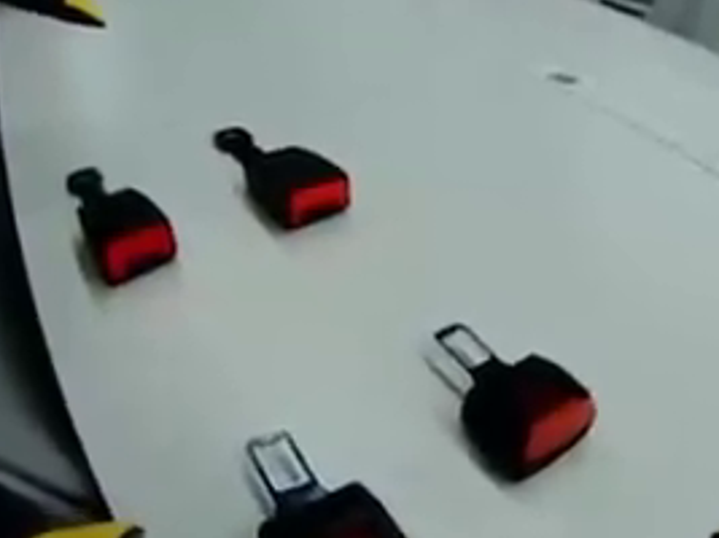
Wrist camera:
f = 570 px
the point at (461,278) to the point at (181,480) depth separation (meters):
0.114
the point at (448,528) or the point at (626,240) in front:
point at (448,528)
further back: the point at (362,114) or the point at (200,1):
point at (200,1)
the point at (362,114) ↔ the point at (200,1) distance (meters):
0.536
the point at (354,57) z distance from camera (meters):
0.651
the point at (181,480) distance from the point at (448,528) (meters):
0.116
